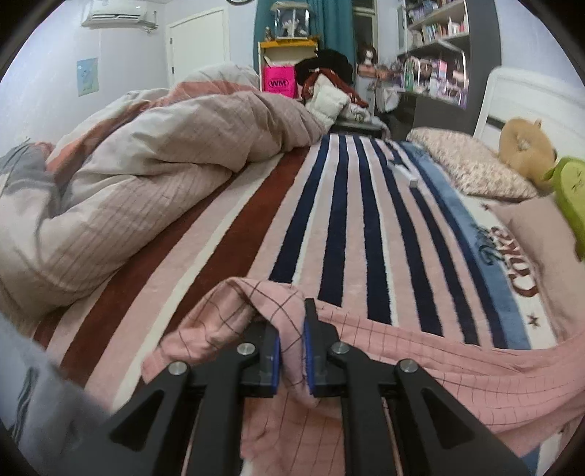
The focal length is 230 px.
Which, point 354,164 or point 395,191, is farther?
point 354,164

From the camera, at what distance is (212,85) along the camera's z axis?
1.498 ft

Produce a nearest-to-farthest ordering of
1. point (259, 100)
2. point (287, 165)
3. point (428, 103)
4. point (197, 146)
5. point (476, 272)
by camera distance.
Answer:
point (476, 272)
point (197, 146)
point (259, 100)
point (287, 165)
point (428, 103)

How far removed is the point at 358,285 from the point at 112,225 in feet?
1.27

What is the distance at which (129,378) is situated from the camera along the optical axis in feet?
0.57

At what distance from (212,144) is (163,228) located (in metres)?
0.21

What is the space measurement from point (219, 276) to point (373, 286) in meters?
0.22

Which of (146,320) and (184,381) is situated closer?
(184,381)

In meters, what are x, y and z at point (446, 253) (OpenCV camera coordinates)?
(0.284, 0.014, 0.337)

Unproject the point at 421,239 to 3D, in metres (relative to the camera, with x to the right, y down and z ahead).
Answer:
(0.245, -0.012, 0.368)

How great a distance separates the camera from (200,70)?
43.9 centimetres

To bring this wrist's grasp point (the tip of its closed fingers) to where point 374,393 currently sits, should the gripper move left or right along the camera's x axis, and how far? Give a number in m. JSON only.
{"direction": "right", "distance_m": 0.026}

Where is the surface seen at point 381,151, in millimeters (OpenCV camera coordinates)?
(355, -370, 764)

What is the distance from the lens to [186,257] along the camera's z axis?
33.4cm

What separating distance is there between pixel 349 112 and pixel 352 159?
1045mm

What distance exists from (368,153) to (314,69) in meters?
1.24

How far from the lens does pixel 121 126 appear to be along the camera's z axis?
34.0cm

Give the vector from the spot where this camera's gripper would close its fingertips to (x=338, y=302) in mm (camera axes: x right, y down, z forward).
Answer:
(62, 38, 146)

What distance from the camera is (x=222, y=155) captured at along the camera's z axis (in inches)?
18.26

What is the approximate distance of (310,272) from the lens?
31.6 centimetres

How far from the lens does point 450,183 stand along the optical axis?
0.56m

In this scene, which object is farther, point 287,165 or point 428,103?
point 428,103

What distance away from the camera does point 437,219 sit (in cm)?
41.5

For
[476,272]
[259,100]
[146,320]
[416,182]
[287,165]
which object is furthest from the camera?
[287,165]

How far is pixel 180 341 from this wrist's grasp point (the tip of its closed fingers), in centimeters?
9.0

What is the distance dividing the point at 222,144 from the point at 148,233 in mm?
246

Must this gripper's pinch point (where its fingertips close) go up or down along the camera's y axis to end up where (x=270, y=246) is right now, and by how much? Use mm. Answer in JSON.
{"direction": "up", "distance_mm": 35}
